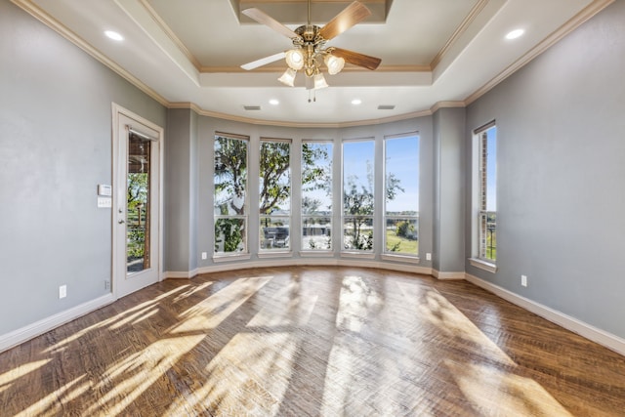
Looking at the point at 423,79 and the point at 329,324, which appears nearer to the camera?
the point at 329,324

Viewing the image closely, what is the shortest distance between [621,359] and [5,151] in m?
5.06

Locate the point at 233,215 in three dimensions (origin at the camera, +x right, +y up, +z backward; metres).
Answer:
(-1.48, -0.13, -5.37)

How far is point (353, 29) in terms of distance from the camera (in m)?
3.10

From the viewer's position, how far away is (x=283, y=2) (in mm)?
2979

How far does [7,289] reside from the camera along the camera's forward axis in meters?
2.30

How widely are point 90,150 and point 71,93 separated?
586 mm

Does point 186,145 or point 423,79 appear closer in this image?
point 423,79

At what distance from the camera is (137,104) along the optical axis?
391 cm

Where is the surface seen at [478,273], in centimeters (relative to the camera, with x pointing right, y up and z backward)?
(248, -98, -427)

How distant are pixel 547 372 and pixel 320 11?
3693mm

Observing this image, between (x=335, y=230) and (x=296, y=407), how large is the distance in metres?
4.24

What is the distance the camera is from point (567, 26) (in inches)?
106

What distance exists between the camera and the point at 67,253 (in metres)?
2.84

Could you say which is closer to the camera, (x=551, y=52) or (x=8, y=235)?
(x=8, y=235)

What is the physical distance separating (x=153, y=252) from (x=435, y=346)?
3979 mm

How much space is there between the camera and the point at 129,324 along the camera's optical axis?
281 centimetres

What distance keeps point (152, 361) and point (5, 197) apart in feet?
5.83

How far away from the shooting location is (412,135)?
5.25m

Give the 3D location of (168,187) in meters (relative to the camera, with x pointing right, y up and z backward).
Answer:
(-2.36, 0.34, -4.68)

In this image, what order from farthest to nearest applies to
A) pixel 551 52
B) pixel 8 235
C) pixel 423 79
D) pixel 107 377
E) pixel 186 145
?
pixel 186 145 → pixel 423 79 → pixel 551 52 → pixel 8 235 → pixel 107 377

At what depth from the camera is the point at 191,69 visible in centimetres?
378

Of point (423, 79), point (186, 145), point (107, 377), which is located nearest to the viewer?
point (107, 377)
